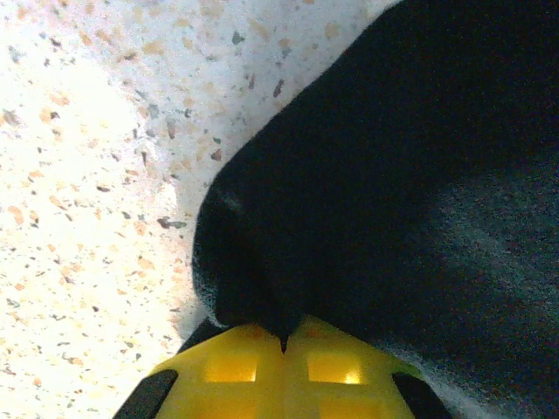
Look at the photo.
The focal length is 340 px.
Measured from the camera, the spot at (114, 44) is 6.1 centimetres away.
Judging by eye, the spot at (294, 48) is 6.2 centimetres from the camera.
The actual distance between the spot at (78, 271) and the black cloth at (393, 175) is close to 8.0 centimetres.
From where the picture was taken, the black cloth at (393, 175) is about 7.2 centimetres away.
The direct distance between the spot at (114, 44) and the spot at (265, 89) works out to 2.8 centimetres.
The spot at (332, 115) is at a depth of 6.5 centimetres.
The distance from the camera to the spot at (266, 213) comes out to 7.2 centimetres.
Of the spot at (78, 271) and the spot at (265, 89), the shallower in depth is the spot at (265, 89).
